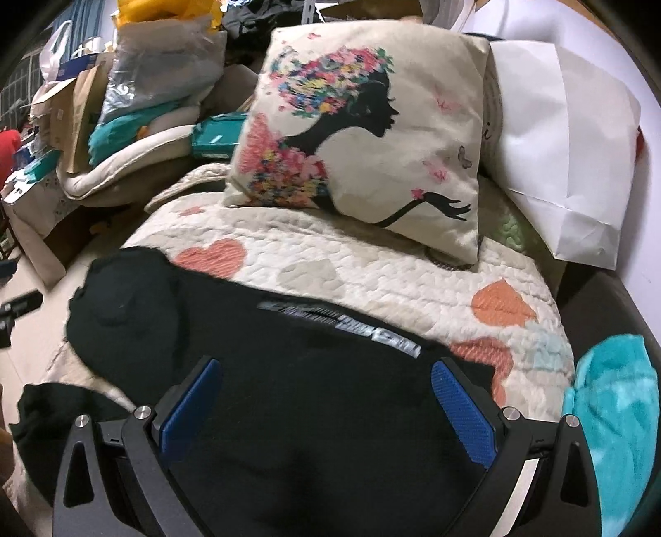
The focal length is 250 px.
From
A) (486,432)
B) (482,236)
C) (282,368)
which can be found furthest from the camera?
(482,236)

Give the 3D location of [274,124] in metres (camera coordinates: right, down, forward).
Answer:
(-0.067, -0.205, 0.273)

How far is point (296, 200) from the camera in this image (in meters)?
0.316

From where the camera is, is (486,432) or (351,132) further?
(351,132)

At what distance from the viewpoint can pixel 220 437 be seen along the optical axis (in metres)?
0.140

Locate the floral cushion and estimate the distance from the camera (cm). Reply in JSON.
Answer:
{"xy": [363, 136], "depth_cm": 24.8}

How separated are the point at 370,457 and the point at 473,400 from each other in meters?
0.103

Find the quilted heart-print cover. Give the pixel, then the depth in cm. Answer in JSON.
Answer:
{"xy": [338, 264], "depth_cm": 28.7}

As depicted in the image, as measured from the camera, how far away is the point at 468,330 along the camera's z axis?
0.223 metres

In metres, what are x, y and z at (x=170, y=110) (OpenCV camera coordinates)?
(-0.403, -0.449, 0.443)

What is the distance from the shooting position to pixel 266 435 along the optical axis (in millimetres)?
148

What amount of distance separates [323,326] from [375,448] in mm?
110

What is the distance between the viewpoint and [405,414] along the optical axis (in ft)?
0.535

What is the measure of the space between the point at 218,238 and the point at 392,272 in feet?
0.723

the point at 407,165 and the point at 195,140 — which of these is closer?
the point at 407,165

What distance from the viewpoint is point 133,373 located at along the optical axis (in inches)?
6.14

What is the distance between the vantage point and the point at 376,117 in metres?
0.239

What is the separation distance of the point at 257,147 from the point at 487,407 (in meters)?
0.350

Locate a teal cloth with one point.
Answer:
(615,413)

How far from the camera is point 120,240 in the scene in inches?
31.42
